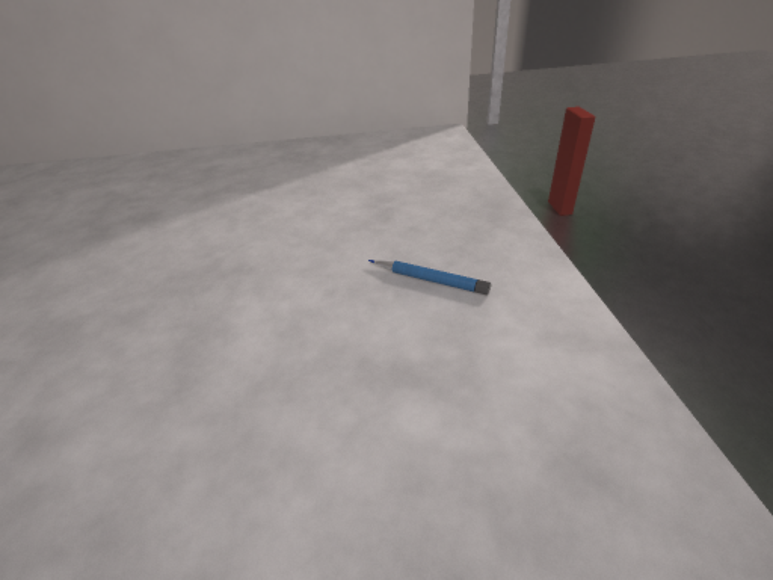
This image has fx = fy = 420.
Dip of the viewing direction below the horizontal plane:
38 deg
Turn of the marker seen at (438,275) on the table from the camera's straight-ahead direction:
61 deg
